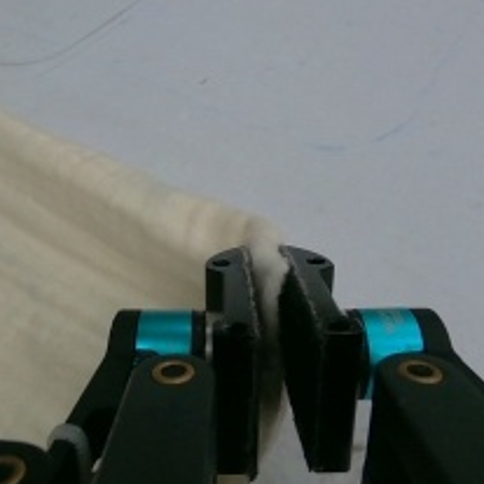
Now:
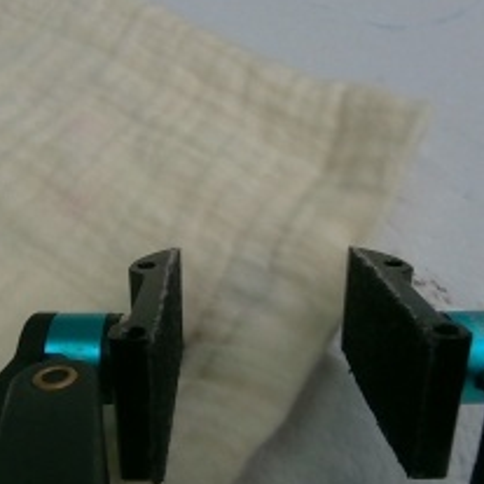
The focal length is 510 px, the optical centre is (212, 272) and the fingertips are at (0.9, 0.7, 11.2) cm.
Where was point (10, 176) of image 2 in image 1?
out of view
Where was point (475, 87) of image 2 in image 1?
[413, 211]
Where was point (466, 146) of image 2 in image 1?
[404, 279]
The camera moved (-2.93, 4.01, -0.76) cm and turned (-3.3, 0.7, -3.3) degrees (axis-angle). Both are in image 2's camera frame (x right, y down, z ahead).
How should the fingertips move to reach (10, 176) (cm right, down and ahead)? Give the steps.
In image 1: out of view, so can't triangulate
Estimated depth ≈ 13.5 cm
Right of the camera = (x − centre x) × depth ÷ focal length = (10 − 212) × 13.5 ÷ 510 = -5.3 cm
Down from the camera = (y − centre y) × depth ÷ focal length = (176 − 272) × 13.5 ÷ 510 = -2.5 cm
Offset = (right, down, depth) − fingertips = (-5.3, -2.5, 13.5) − (0.9, 0.7, 11.2) = (-6.2, -3.2, 2.3) cm
Between the fingers? no
